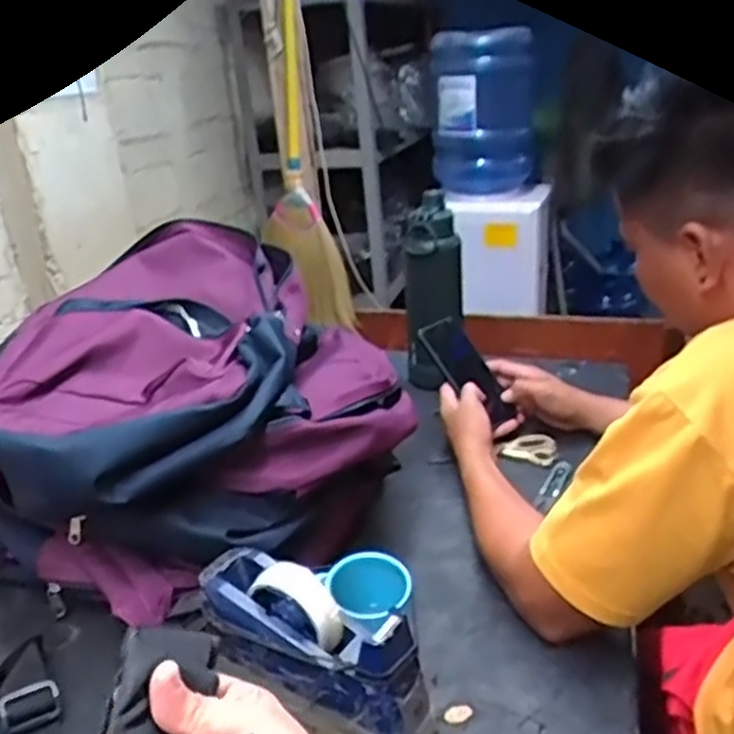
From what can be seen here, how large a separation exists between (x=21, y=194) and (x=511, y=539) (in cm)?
122.4

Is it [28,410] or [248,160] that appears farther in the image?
[248,160]

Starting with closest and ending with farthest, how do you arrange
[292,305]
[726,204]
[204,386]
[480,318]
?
[726,204]
[204,386]
[292,305]
[480,318]

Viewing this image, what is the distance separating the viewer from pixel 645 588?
1.938 feet

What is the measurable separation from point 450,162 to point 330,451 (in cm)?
138.7

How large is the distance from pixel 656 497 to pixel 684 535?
0.038 meters

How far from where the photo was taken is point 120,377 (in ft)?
2.508

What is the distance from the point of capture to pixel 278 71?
1.870 metres

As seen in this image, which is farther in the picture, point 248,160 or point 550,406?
point 248,160

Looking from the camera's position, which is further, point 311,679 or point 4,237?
point 4,237

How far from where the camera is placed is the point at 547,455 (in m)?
0.962

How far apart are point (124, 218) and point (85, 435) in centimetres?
119.6

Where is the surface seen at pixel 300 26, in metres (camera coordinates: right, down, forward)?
(-0.158, -0.806, 1.761)

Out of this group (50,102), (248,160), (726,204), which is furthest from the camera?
(248,160)

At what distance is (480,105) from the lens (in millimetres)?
1737

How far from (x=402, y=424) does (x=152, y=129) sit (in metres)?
1.403

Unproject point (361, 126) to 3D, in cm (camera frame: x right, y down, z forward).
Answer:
(-1.5, -71.0, 219.6)

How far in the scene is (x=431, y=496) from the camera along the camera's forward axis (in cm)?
91.8

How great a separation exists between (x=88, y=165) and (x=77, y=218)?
12.6 cm

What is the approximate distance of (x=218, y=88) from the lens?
2.271 m

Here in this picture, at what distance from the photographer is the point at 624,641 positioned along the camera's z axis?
2.185 ft

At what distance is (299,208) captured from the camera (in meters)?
1.926

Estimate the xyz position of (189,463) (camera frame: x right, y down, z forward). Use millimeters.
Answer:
(-157, 86, 660)
